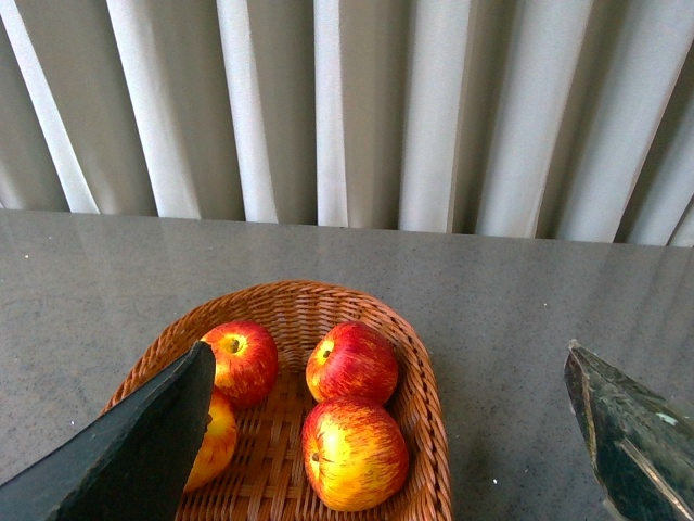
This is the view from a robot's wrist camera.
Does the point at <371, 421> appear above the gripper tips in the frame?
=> no
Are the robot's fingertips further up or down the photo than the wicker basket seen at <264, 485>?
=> up
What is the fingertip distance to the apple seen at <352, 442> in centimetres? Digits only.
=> 18.5
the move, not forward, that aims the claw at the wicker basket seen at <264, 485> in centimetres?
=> left by 6.8 / down by 22.4
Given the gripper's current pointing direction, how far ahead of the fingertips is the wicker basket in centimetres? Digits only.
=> 11.3
